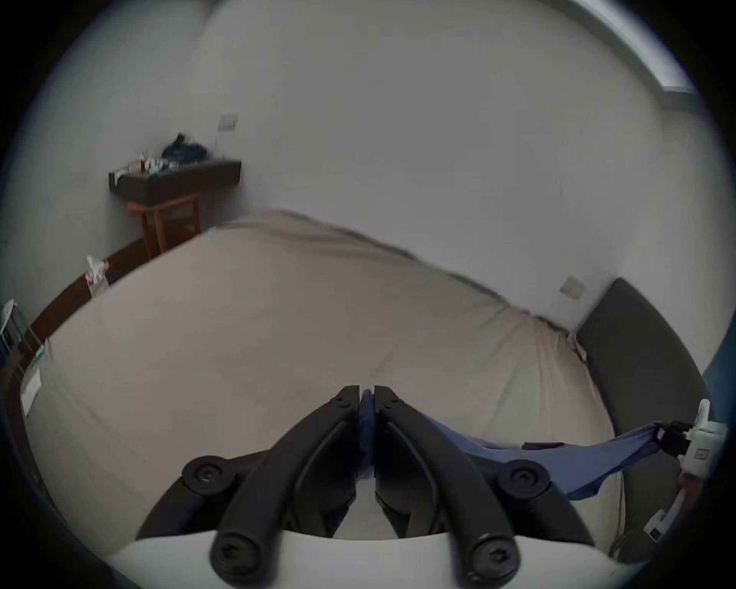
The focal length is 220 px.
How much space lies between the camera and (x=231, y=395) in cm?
31.8

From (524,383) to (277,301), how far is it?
2.570 feet

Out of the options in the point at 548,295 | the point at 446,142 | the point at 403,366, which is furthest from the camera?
the point at 548,295

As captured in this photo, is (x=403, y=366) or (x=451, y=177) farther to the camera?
(x=451, y=177)

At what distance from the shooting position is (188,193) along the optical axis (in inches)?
29.01

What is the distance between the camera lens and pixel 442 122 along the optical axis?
0.68 metres

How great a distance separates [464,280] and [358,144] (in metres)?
0.81

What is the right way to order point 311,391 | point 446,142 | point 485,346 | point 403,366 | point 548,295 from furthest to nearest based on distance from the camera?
1. point 548,295
2. point 446,142
3. point 485,346
4. point 403,366
5. point 311,391

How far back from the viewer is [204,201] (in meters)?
1.18

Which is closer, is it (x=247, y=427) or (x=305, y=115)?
(x=247, y=427)

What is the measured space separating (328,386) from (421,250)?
0.80 meters

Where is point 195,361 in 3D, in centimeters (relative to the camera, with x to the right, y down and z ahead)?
(-34.9, 13.3, 33.7)

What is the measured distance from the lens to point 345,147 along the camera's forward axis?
84.2 cm

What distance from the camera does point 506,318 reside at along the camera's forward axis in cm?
85.2

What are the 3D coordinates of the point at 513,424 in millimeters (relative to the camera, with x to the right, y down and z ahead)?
(373, 332, 414)

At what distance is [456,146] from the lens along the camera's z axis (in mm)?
721

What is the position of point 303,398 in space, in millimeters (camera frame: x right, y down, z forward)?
(-121, 192, 363)

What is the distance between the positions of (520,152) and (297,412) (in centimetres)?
115.9

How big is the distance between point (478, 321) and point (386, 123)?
0.90 meters

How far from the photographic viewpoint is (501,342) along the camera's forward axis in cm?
68.9

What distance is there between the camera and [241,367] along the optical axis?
36.9 centimetres

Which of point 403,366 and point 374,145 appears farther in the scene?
point 374,145

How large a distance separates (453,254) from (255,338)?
2.946 feet
